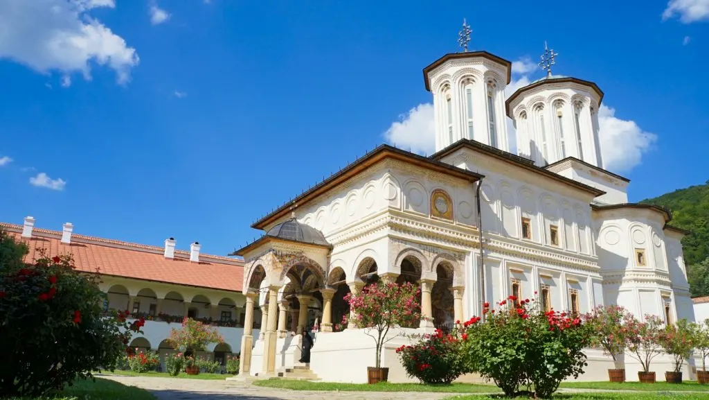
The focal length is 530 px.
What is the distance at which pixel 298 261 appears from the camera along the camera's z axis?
54.3 ft

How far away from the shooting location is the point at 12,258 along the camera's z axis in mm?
9617

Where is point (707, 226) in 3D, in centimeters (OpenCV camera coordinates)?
(3083, 229, 4581)

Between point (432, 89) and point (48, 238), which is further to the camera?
point (48, 238)

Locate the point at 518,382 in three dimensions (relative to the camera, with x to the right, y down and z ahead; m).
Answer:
(2.42, 2.69, 7.76)

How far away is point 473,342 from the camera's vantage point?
796 centimetres

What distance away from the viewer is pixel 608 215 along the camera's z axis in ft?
73.7

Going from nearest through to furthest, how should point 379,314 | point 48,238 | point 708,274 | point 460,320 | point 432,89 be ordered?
point 379,314, point 460,320, point 432,89, point 48,238, point 708,274

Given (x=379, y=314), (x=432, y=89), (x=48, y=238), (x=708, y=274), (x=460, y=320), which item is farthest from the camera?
(x=708, y=274)

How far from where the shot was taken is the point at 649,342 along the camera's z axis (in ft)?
57.7

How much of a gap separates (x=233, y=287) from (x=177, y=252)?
4.91m

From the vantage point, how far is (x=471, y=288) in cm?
1599

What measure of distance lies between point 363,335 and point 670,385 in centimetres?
871

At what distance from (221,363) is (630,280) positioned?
19.8 metres

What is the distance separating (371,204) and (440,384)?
5.67 metres

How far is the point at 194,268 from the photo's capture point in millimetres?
29266

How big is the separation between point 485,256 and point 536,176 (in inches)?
174

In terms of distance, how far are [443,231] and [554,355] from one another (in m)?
8.77

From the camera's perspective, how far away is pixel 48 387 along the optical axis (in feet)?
19.5

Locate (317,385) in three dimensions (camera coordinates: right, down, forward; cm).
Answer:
(-83, 416, 1178)

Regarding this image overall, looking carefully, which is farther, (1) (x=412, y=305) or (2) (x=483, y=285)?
(2) (x=483, y=285)

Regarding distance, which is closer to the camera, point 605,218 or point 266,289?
point 266,289

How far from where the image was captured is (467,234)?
16.6m
